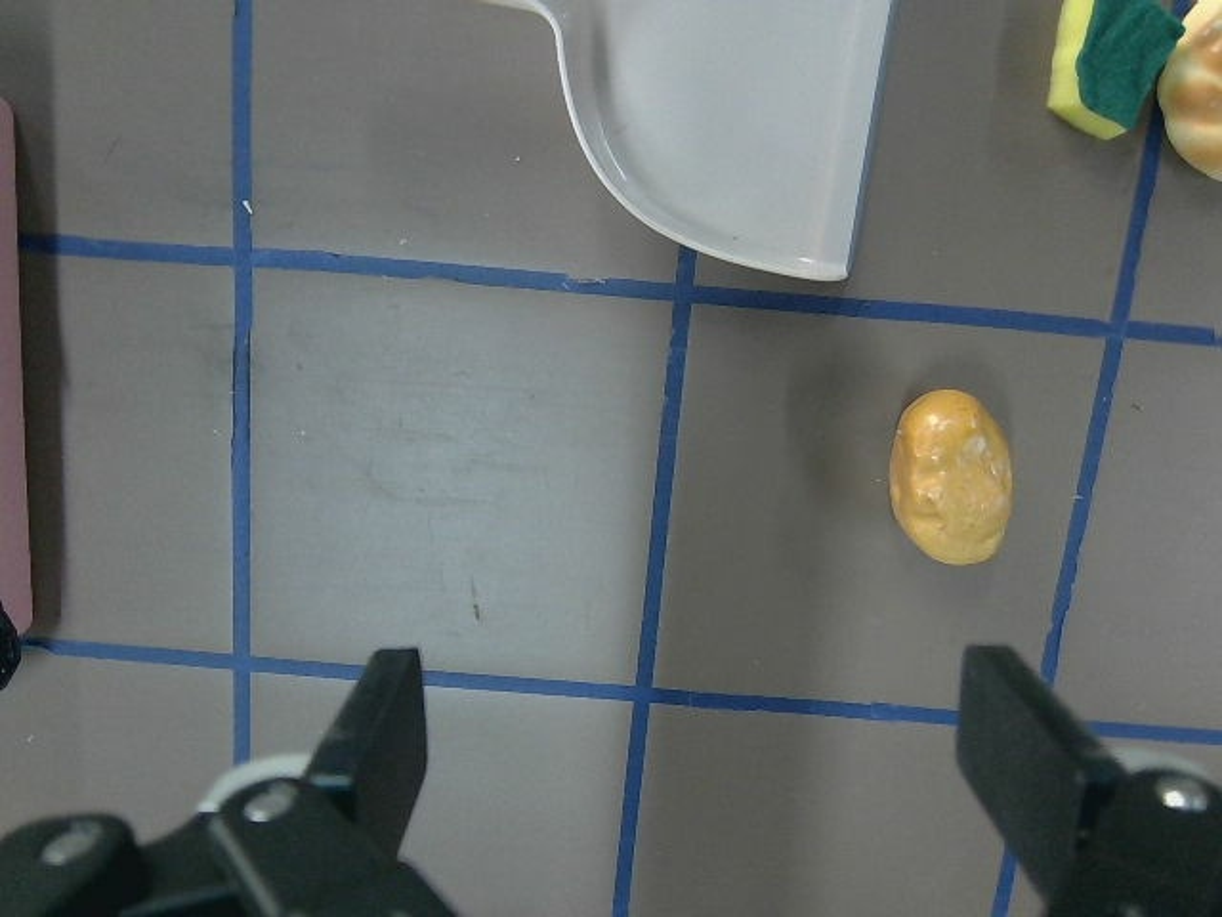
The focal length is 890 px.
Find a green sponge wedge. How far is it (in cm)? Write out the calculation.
Position in the image: (1114, 42)
Opposite edges: (1058, 35), (1153, 83)
Apparent size = sqrt((1153 - 1058)^2 + (83 - 35)^2) = 106 px
Actual size ≈ 5.2 cm
Distance from the camera = focal length * actual size / apparent size = 890 * 5.2 / 106 = 43.7 cm
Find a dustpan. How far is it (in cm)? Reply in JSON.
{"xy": [722, 113], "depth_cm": 46.0}
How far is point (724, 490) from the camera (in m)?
0.51
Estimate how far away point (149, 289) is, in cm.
48.2
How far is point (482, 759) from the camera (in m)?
0.54
